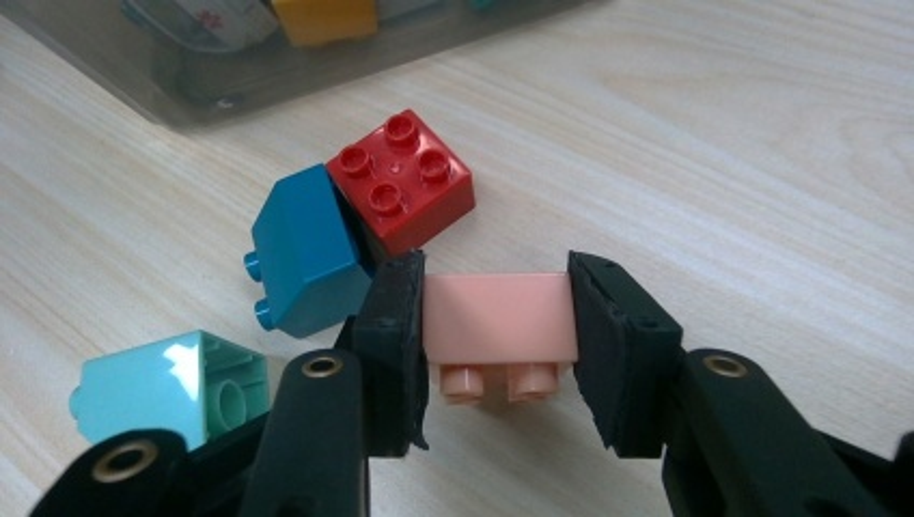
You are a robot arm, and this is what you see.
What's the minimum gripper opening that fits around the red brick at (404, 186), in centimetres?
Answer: roughly 3.1 cm
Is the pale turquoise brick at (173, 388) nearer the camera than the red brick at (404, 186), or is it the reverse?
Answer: the pale turquoise brick
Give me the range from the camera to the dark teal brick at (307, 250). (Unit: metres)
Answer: roughly 0.112 m
